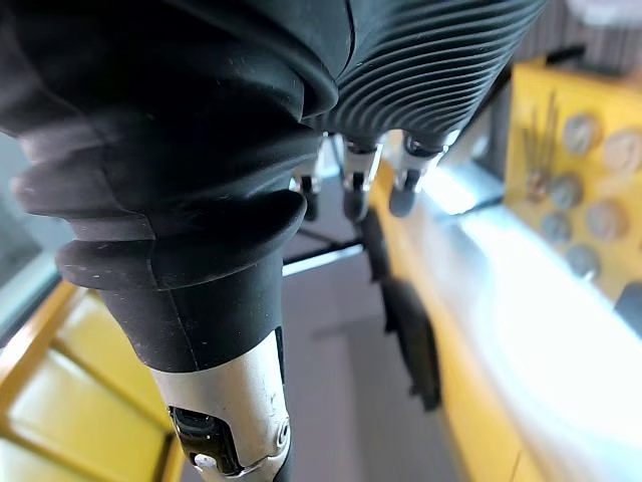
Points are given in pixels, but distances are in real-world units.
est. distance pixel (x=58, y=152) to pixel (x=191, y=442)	8 centimeters
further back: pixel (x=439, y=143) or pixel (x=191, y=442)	pixel (x=439, y=143)
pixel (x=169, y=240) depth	6 centimeters
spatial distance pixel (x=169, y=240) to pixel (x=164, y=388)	5 centimeters
